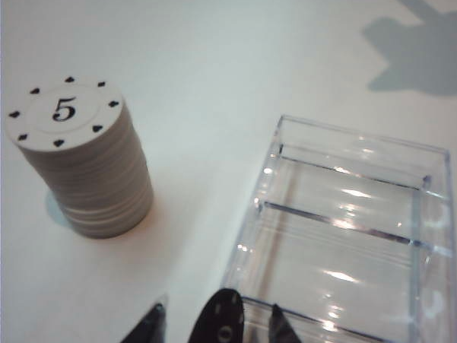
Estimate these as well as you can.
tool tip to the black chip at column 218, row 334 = 0.6 centimetres
